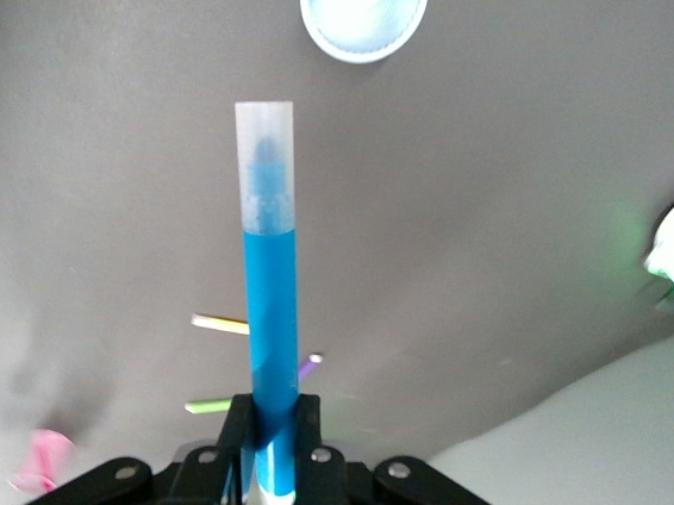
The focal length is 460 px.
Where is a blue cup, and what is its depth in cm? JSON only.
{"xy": [364, 14], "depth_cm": 37.4}
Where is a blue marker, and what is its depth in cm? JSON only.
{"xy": [273, 287], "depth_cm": 14.8}
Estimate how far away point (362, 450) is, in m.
1.05
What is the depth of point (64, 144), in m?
0.50
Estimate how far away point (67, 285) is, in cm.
65.9
